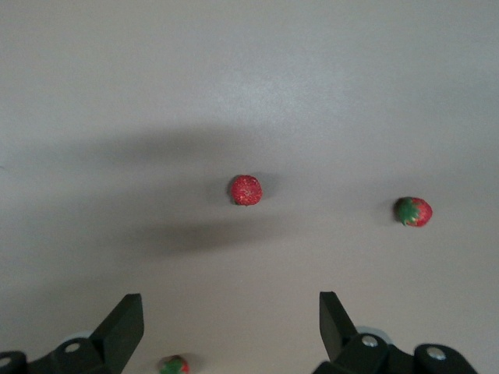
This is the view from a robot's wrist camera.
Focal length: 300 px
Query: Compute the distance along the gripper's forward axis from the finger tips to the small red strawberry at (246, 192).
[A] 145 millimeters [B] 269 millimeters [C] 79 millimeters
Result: A
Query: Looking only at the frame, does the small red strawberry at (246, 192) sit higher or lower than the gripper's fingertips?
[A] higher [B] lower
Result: A
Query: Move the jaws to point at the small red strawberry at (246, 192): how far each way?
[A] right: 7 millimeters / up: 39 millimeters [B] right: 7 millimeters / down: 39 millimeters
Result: A
